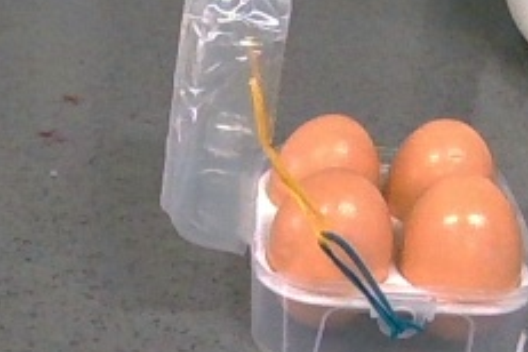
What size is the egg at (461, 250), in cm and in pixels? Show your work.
True size ≈ 4.2 cm
Endpoints: (461, 174), (461, 296)
Size in pixels = 296 - 174 = 122 px
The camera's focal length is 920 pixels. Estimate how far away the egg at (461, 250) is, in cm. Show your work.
Depth = focal length × true size / size in pixels = 920 × 4.2 / 122 = 31.7 cm
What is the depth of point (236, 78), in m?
0.265
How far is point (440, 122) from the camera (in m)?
0.347
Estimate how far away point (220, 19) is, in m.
0.255
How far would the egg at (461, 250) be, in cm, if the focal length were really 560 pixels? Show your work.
Depth = focal length × true size / size in pixels = 560 × 4.2 / 122 = 19.3 cm
